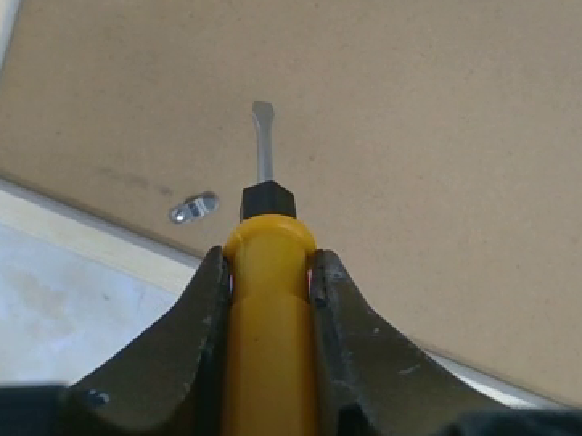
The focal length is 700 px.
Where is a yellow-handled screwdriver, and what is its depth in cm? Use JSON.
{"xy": [270, 356], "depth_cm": 10.9}
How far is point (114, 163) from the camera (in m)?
0.30
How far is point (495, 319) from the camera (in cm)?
30.0
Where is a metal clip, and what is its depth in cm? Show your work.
Pixel: (192, 209)
Edge pixels: (169, 217), (217, 198)
Span in pixels = √((217 − 169)² + (217 − 198)²) = 52 px
Actual span ≈ 2.3 cm
Distance from the camera = focal length × actual span ÷ span in pixels = 700 × 2.3 ÷ 52 = 31.0 cm
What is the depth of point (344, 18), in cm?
27.3
